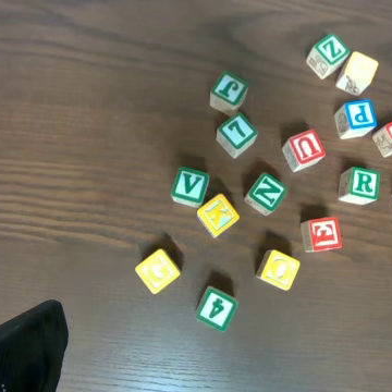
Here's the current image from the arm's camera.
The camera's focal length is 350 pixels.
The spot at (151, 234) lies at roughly 14 in from the camera.
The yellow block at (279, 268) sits 13 in from the camera.
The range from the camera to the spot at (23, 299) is 14 in.
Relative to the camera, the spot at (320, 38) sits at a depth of 16 in.
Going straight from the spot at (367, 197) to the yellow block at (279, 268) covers 4 in.
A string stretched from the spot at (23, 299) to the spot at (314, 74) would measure 15 in.
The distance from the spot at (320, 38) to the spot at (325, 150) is 5 in.
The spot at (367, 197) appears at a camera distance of 13 in.
